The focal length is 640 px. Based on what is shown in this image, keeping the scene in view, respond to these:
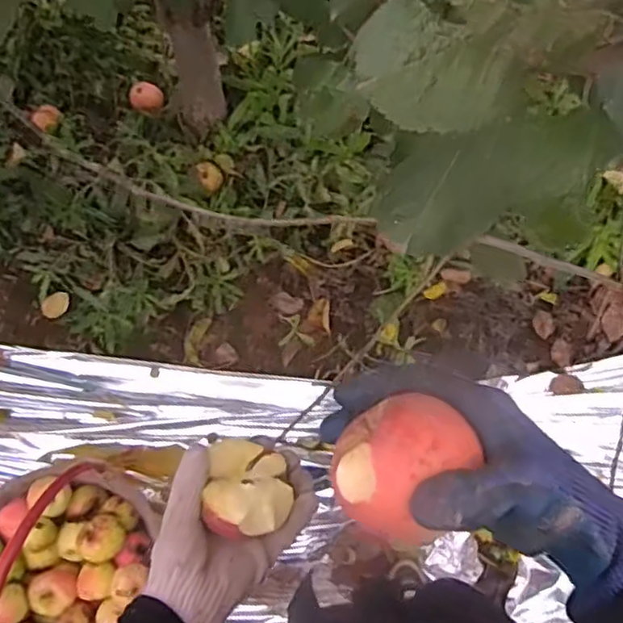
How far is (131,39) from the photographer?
1.599 metres

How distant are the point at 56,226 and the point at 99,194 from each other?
0.375 ft

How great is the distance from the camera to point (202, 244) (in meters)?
1.284

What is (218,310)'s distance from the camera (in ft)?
4.342

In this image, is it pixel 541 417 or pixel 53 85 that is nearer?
pixel 541 417

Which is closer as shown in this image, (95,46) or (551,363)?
(551,363)

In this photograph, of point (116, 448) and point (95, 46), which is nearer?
point (116, 448)

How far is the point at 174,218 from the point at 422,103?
1161 millimetres

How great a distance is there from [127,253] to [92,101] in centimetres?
48.5

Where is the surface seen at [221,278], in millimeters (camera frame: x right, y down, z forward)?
(-183, -66, 1307)

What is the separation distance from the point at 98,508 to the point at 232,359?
38.6 cm

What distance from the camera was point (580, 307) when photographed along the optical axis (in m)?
1.285

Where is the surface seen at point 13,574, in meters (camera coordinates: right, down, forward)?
(-0.523, 0.462, 1.129)

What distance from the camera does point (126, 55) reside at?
1.547 m

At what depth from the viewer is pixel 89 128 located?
152.5 cm

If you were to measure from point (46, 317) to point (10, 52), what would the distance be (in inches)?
27.50

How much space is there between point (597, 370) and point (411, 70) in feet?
4.128

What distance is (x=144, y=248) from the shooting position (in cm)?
131.9

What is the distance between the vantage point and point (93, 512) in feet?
3.883

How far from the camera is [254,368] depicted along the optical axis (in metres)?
1.353

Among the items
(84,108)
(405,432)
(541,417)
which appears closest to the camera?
(405,432)

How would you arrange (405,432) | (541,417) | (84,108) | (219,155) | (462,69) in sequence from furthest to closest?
(84,108), (219,155), (541,417), (405,432), (462,69)

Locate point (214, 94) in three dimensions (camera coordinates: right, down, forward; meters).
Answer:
(-0.220, -0.493, 1.459)
